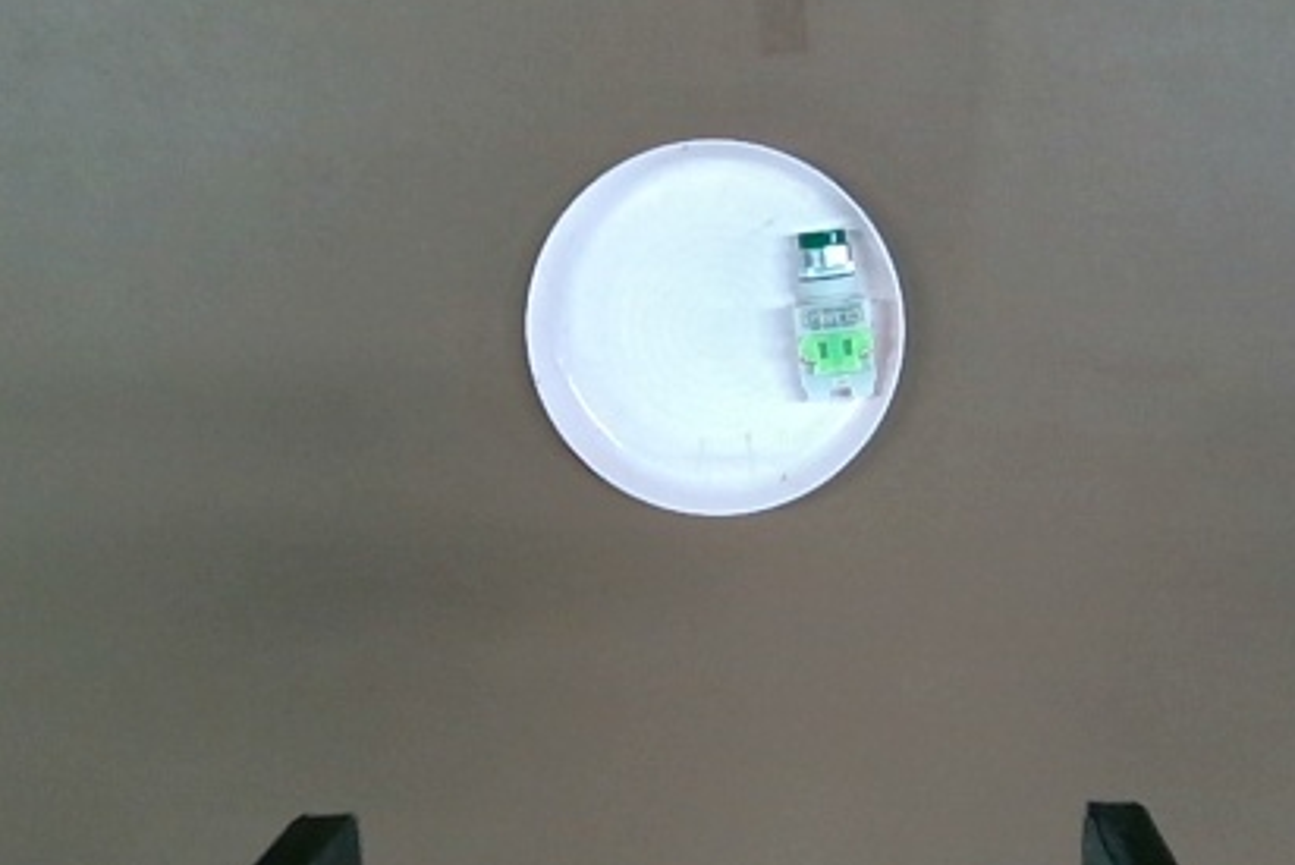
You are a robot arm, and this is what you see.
Edge to edge, the saucer spans 7.3 in.
In this image, the depth of the component is roughly 23.0 in.
The saucer near x=658, y=344 and the component near x=825, y=312 are 3.4 in apart.
